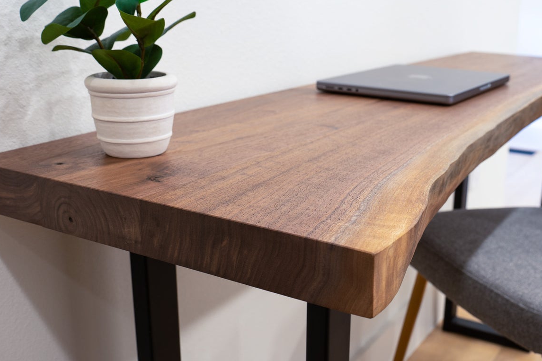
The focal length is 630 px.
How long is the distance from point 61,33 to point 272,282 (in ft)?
1.01

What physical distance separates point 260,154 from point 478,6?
144 cm

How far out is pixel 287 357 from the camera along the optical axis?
121cm

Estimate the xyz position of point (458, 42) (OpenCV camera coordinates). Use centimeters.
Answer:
(54, -39, 177)

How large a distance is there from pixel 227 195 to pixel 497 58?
4.04 ft

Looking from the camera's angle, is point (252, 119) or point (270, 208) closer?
point (270, 208)

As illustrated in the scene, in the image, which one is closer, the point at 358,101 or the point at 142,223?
the point at 142,223

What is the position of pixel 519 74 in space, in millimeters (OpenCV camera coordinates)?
(506, -217, 1250)

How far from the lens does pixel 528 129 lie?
409 centimetres

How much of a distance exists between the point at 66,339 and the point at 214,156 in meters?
0.32

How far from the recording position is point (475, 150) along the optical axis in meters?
0.72

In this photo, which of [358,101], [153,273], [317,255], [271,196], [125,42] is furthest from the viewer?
[358,101]

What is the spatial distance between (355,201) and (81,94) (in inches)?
15.4

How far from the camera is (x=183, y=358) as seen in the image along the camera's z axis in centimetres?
94

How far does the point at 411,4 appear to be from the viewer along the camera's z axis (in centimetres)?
147

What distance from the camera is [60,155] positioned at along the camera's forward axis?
2.12 feet

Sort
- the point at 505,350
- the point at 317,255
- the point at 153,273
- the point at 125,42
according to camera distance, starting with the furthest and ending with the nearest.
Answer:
the point at 505,350, the point at 125,42, the point at 153,273, the point at 317,255

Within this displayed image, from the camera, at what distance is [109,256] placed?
2.67 feet

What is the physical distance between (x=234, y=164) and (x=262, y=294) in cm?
54

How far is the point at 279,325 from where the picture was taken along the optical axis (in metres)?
1.18

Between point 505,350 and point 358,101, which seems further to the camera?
point 505,350

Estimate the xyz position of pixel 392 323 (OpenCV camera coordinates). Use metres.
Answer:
(0.31, 0.36, 1.56)

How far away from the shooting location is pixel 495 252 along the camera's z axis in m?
1.04
